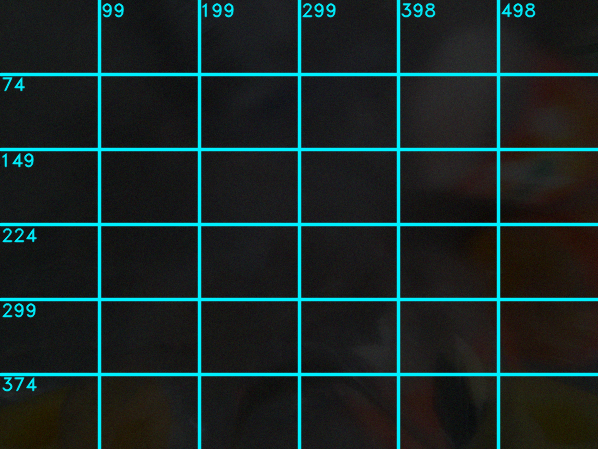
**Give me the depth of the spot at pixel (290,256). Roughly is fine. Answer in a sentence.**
The camera sees the spot at pixel (290,256) at a depth of 17 cm.

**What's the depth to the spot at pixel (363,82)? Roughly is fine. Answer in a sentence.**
Along the camera's viewing axis, the spot at pixel (363,82) is 13 cm out.

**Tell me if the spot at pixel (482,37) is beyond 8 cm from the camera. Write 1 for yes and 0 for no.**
1

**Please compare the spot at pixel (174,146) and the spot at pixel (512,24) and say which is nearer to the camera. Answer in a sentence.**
Of the spot at pixel (174,146) and the spot at pixel (512,24), nearest the camera position is the spot at pixel (174,146).

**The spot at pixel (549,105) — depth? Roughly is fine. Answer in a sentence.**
In this image, the depth of the spot at pixel (549,105) is roughly 14 cm.

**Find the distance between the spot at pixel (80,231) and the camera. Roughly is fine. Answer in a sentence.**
In this image, the depth of the spot at pixel (80,231) is roughly 15 cm.

